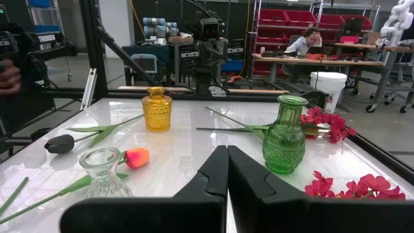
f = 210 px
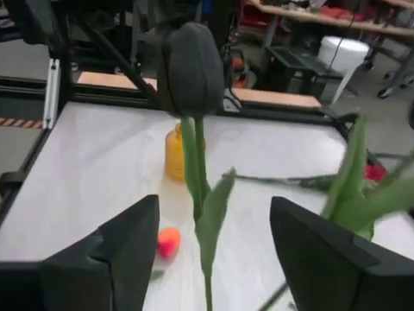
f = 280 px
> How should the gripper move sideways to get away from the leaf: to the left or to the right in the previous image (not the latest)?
right
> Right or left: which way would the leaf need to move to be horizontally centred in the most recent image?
left
